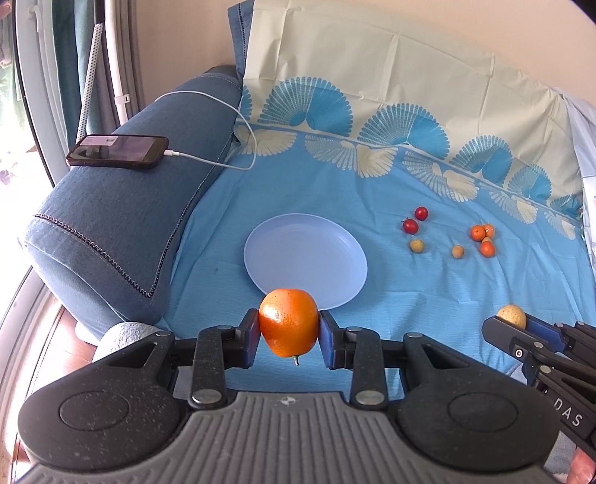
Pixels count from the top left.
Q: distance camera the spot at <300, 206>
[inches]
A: ~21.2 inches
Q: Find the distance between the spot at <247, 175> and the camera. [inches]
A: ~23.1 inches
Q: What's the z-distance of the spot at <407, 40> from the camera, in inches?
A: ~21.0 inches
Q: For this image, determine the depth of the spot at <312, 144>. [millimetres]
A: ~704 millimetres
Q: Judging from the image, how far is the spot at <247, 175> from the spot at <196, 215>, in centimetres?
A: ~16.6 centimetres
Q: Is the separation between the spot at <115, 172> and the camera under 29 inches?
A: Yes
